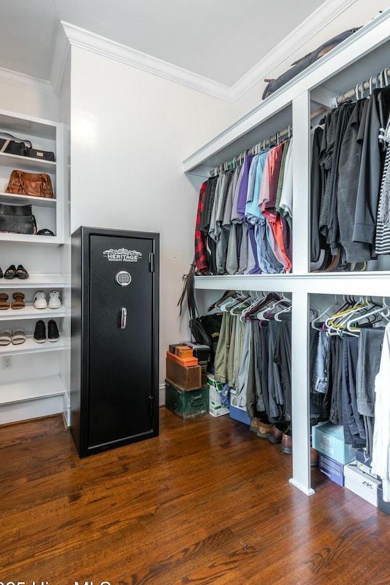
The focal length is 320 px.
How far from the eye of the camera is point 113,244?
6.94ft

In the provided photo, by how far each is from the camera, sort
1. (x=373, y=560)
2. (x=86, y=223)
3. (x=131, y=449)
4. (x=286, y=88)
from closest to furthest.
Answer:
(x=373, y=560), (x=286, y=88), (x=131, y=449), (x=86, y=223)

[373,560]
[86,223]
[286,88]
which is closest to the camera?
[373,560]

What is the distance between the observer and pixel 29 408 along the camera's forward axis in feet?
8.65

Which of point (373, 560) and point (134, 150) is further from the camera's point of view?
point (134, 150)

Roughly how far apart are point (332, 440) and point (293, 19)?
2960 mm

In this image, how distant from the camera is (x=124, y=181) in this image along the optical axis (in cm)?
271

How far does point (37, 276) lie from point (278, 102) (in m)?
2.40

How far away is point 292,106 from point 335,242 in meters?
0.80

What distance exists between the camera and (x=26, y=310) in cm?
262

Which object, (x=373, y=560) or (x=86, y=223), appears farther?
(x=86, y=223)

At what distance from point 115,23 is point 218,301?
94.5 inches

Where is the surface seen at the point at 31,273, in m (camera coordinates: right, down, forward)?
(-1.50, -0.18, 2.87)

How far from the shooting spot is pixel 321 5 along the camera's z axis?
2.22 m

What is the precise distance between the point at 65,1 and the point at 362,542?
143 inches

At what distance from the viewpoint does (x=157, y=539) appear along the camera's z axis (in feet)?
4.62

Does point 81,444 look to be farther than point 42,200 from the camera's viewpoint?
No

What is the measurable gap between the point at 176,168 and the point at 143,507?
2646mm

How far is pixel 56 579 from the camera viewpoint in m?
1.22

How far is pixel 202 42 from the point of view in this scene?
2577 mm

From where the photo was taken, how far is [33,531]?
4.76 ft

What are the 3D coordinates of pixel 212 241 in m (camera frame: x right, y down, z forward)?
(0.15, -0.46, 2.79)

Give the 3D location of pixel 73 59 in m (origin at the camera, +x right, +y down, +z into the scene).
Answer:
(-0.97, -1.86, 2.47)
